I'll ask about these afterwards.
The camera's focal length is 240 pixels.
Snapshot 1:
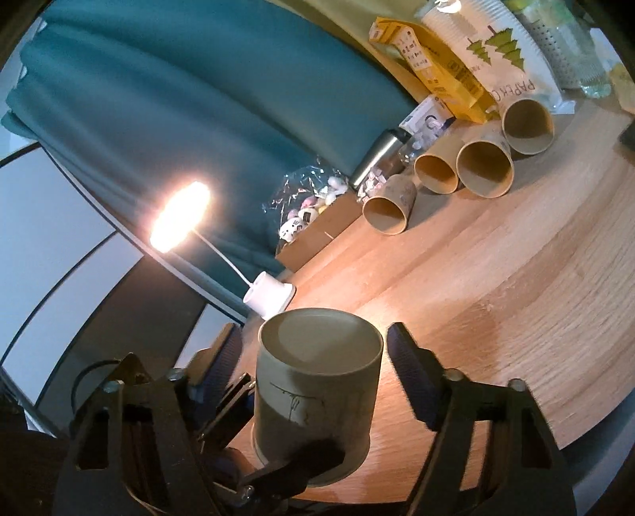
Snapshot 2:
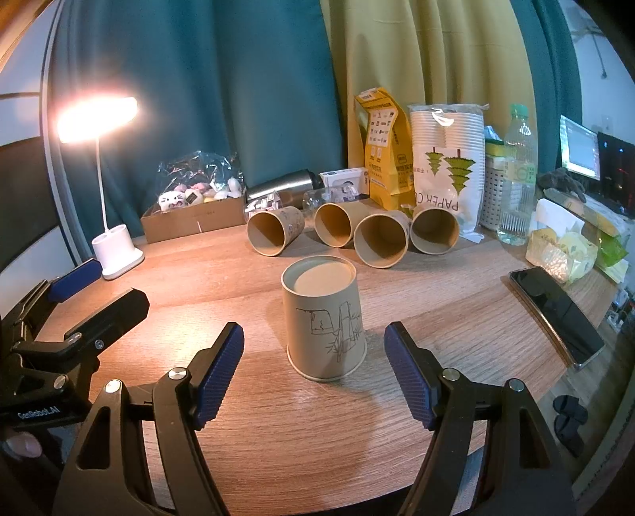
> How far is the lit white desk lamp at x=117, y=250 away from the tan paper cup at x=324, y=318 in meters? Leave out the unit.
0.457
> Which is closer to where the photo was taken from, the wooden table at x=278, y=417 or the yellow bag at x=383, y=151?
wooden table
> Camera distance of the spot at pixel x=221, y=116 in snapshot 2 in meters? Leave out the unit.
0.504
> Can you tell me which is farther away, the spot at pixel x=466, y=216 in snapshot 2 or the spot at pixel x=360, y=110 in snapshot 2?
spot at pixel x=360, y=110 in snapshot 2
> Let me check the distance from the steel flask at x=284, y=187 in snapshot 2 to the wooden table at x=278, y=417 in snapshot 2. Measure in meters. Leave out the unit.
0.451
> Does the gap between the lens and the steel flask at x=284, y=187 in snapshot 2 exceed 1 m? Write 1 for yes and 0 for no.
0
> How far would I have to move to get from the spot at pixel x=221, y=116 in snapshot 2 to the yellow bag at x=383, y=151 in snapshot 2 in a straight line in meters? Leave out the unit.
0.402
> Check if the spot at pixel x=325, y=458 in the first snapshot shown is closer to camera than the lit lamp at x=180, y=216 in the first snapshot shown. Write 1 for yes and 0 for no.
1
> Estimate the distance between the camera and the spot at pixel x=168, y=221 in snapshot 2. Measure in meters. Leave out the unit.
0.464
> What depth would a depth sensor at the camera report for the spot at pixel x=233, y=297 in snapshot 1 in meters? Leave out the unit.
0.744
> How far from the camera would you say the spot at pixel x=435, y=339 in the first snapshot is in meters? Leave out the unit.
0.194
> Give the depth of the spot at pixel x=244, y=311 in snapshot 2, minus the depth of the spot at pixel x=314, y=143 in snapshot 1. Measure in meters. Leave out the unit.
-0.255
